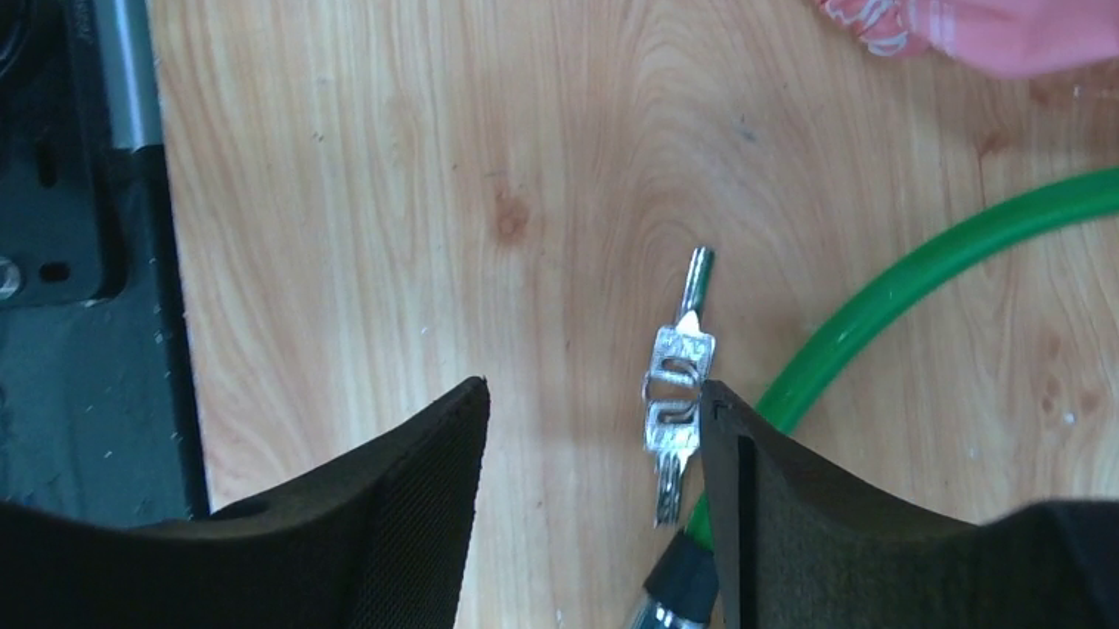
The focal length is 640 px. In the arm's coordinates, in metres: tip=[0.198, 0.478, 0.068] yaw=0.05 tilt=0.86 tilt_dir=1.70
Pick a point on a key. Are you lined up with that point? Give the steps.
Key: at (679, 392)
Where the gripper would land if it went straight down: (615, 373)
Error right in the picture ≈ 0.020 m
Error up in the picture ≈ -0.005 m
Picture right, in the arm's axes = (cos(yaw), sin(yaw)) = (cos(0.05), sin(0.05)) = (0.999, 0.050)
Picture up, in the arm's axes = (-sin(yaw), cos(yaw)) = (-0.050, 0.999)
Move = error right × picture right + error up × picture up = 0.020 × (0.999, 0.050) + (-0.005) × (-0.050, 0.999) = (0.020, -0.004) m
Target = tip + move = (0.198, 0.478) + (0.020, -0.004) = (0.218, 0.474) m
Length of the move = √(0.020² + (-0.004)²) = 0.02040 m
Lined up (within 0.02 m)? 0.02040 ≥ 0.02, so no
